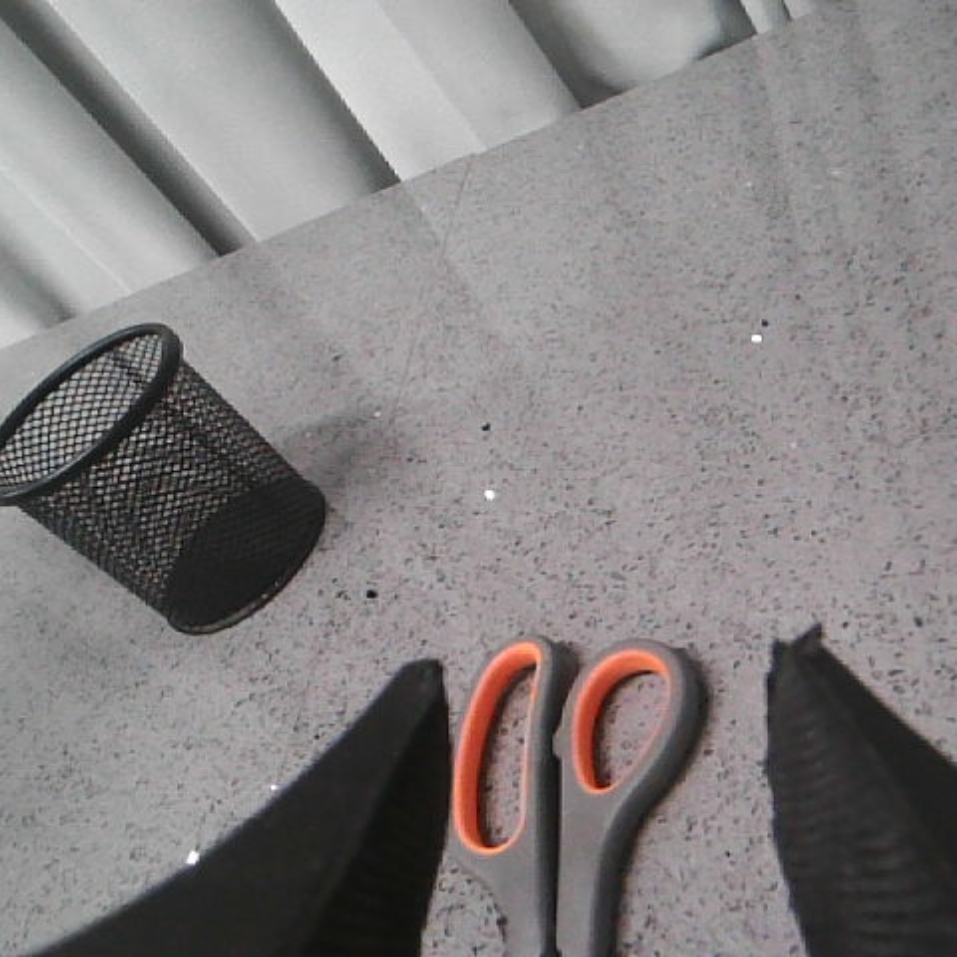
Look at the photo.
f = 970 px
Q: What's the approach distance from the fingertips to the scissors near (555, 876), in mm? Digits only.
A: 103
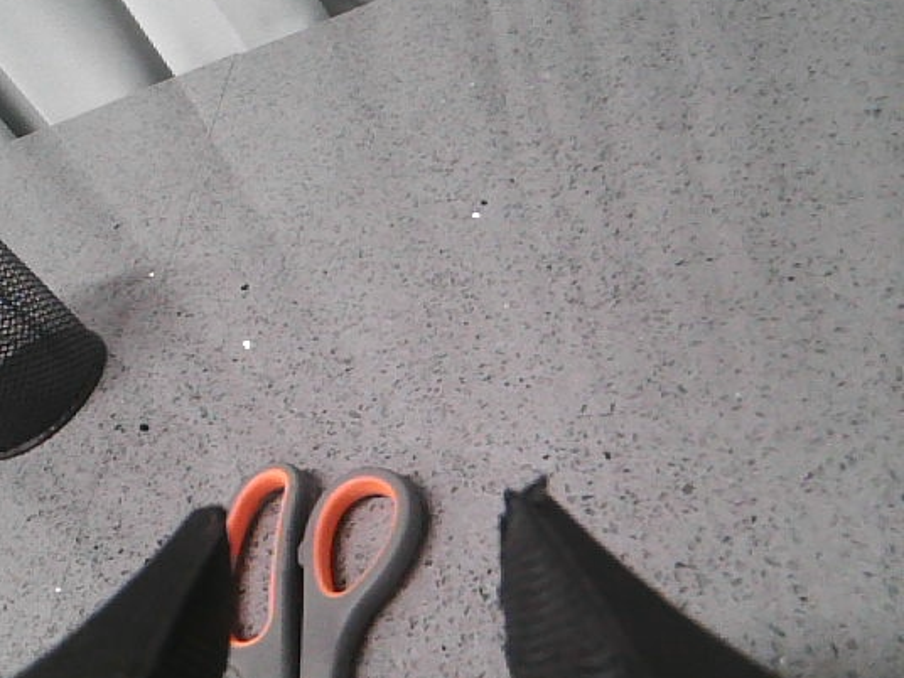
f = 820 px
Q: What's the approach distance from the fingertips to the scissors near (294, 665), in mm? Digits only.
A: 104
